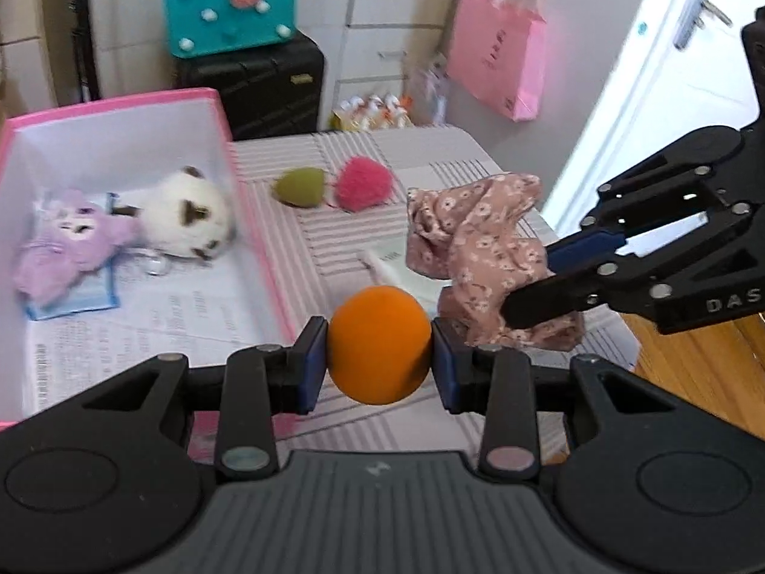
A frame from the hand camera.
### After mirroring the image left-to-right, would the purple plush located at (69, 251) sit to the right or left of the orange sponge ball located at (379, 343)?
right

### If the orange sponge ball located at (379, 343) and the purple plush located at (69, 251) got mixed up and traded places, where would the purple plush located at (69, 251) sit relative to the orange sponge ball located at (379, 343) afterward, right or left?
right

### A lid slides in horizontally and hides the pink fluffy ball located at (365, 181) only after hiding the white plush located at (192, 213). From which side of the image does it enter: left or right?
left

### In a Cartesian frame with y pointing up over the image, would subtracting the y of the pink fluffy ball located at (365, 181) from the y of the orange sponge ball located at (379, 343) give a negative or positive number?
negative

